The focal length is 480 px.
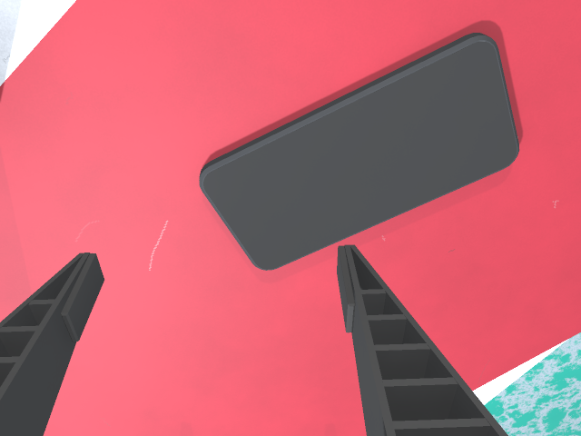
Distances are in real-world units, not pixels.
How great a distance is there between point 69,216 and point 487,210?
216 millimetres

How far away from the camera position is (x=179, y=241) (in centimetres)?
25.0

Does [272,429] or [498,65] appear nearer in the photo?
[498,65]

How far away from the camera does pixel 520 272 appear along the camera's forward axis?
0.288 meters

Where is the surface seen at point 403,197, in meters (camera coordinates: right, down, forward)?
(0.056, -0.010, 0.239)

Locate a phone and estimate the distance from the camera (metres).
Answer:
(368, 154), 0.224 metres

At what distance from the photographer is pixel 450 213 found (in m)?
0.258

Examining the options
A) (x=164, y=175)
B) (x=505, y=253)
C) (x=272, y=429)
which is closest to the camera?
(x=164, y=175)

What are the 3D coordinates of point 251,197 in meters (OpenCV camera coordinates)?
(-0.019, -0.010, 0.231)

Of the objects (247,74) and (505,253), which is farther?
(505,253)

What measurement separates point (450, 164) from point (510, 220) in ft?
0.200

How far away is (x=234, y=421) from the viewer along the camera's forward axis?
340mm

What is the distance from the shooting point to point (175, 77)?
0.204 metres

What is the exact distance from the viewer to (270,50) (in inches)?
7.94

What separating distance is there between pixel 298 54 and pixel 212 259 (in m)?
0.116

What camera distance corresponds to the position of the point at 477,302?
0.298 metres

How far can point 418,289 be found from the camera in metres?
0.287

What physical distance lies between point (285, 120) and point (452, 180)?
0.287 ft
